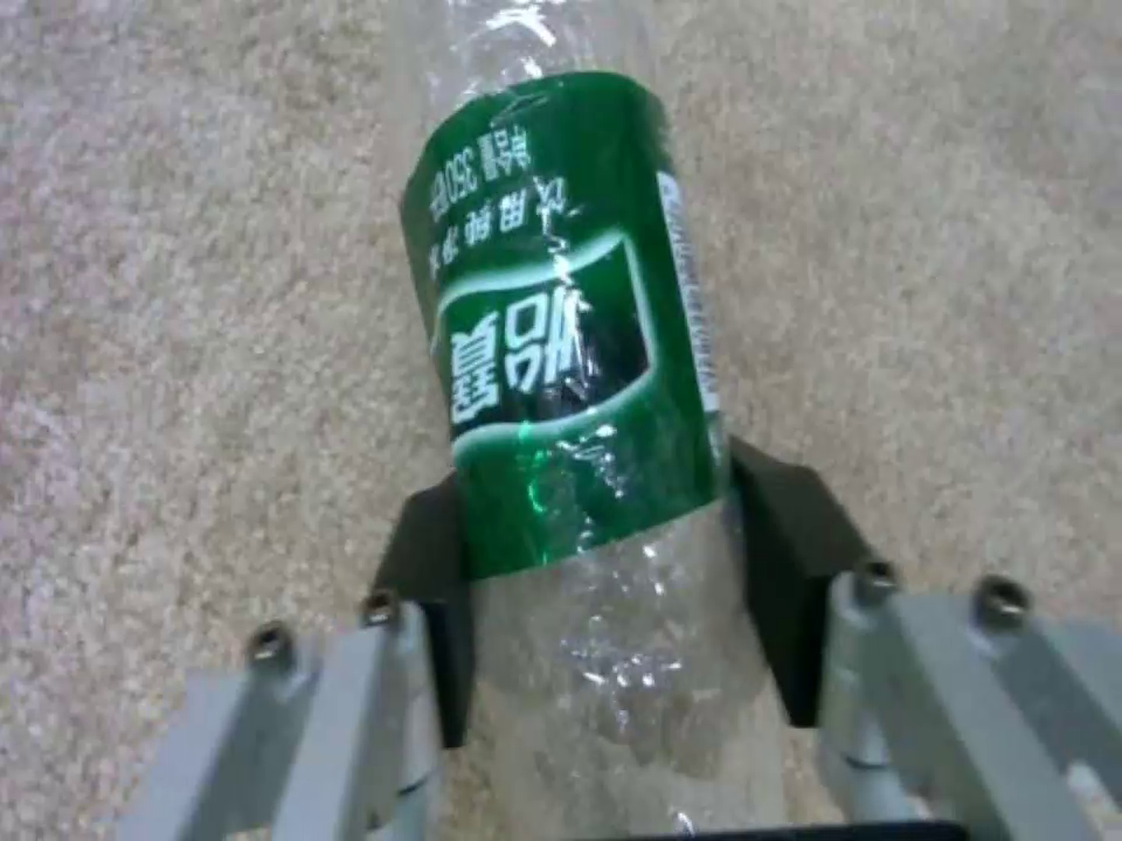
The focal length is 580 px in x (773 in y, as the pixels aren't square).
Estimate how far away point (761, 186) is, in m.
0.17
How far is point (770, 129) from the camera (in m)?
0.17
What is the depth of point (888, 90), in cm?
18.3
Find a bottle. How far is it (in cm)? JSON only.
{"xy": [637, 550], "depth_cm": 9.1}
